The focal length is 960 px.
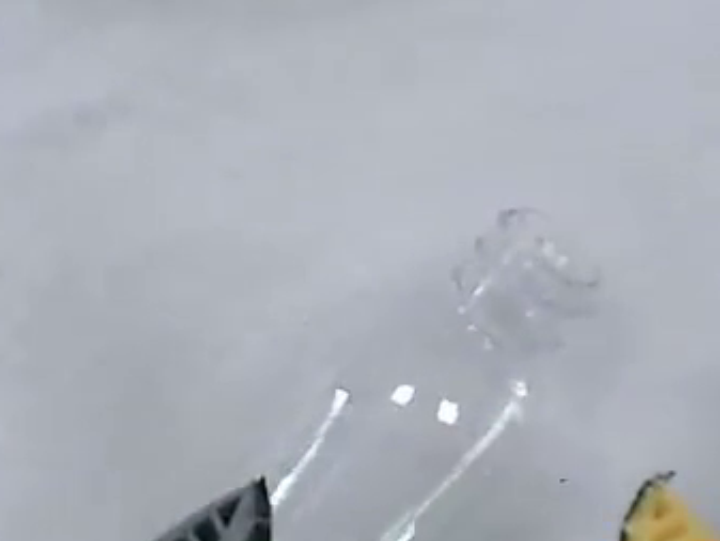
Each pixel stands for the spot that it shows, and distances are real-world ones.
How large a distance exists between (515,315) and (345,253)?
0.033m

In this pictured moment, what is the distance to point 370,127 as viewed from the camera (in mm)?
167

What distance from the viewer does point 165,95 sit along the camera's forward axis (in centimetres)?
17.5

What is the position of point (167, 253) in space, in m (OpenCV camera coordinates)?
(-0.037, -0.003, 0.187)

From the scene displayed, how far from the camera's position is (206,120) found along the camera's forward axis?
0.574 feet

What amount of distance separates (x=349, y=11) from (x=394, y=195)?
31mm

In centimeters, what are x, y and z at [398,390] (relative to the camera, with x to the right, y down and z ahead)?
(0.7, 2.3, 18.4)

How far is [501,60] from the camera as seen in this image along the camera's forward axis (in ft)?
0.519

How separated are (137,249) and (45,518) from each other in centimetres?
7.8

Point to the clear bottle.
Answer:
(389,520)

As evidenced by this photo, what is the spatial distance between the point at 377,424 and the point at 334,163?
0.052m

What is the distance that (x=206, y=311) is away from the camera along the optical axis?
18.9cm

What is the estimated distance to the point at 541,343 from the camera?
17.4 centimetres

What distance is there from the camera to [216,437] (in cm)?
20.0

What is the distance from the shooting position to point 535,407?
179 mm
